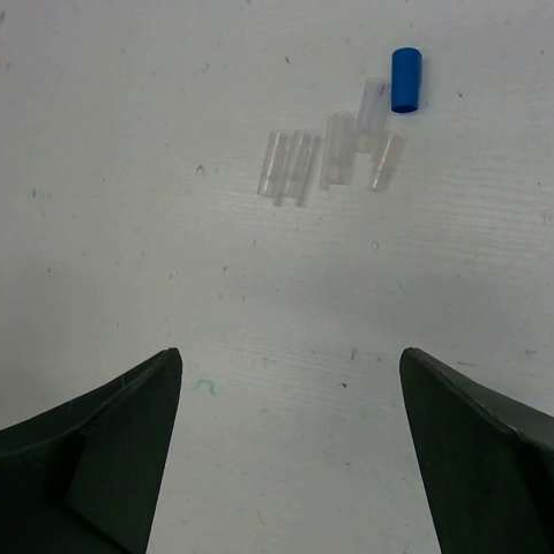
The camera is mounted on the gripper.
In real life, the blue cap located at 406,58 is about 0.033 metres long.
The blue cap located at 406,58 is roughly 0.015 metres across.
